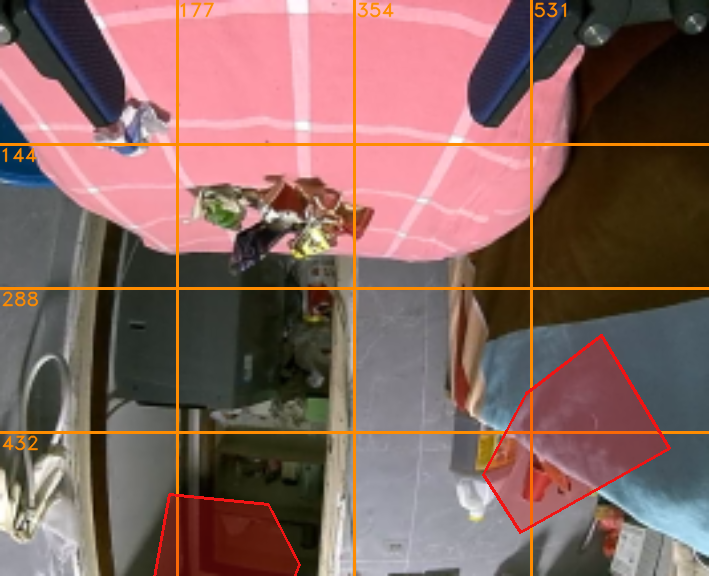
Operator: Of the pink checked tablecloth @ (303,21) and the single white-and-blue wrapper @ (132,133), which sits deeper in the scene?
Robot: single white-and-blue wrapper
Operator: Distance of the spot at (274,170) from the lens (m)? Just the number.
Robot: 0.313
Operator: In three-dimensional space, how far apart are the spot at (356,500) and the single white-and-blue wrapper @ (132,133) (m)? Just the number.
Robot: 0.865
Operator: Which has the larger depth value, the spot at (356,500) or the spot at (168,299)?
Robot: spot at (168,299)
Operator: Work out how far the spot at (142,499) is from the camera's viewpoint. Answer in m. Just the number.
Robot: 1.467
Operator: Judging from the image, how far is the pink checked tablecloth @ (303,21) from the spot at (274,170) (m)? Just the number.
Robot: 0.156
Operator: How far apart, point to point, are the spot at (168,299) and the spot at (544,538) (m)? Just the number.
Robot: 1.362
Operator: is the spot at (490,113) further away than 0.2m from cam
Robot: Nope
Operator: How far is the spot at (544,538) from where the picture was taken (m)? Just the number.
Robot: 0.801
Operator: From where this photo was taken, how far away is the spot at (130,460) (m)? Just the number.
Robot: 1.411
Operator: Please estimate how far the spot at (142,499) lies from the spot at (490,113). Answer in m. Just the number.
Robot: 1.942
